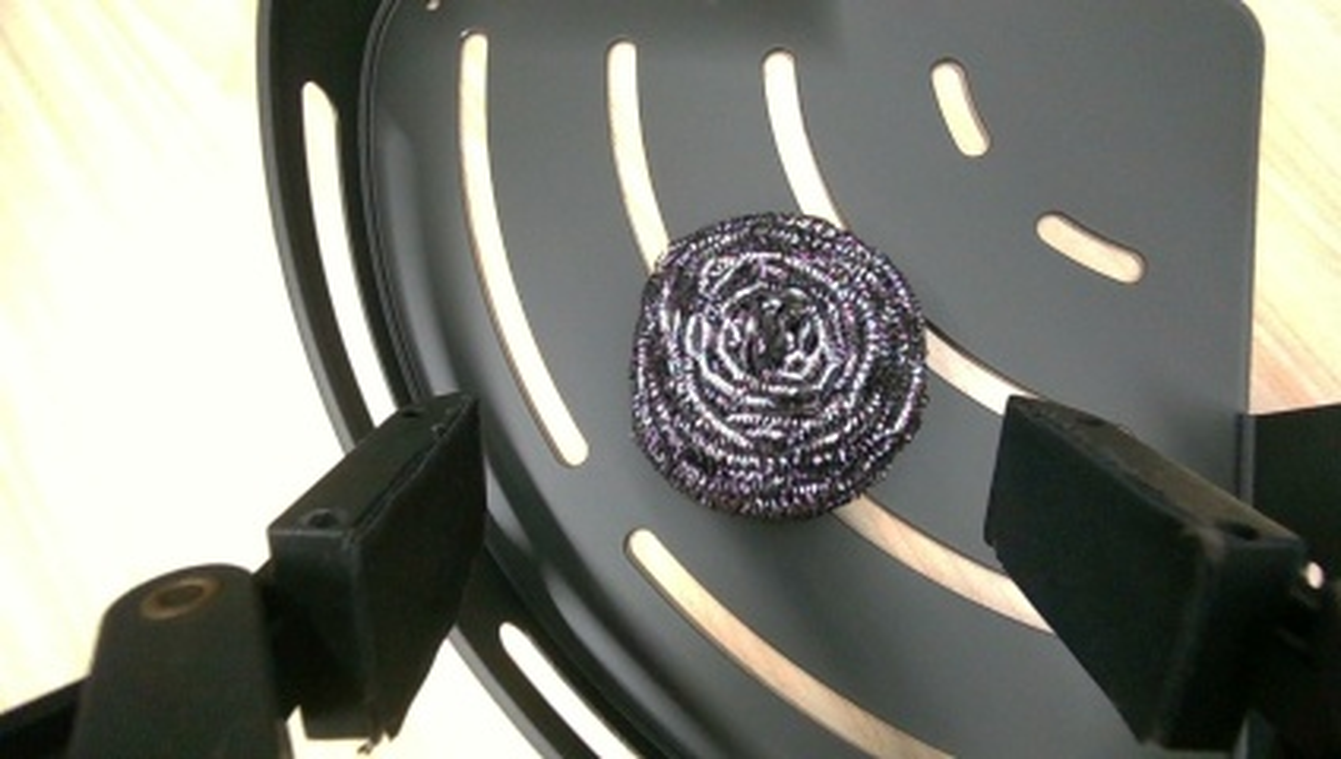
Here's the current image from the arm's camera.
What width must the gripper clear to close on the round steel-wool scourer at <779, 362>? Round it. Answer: It measures about 0.05 m.
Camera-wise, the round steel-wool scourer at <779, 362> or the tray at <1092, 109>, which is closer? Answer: Closer: the round steel-wool scourer
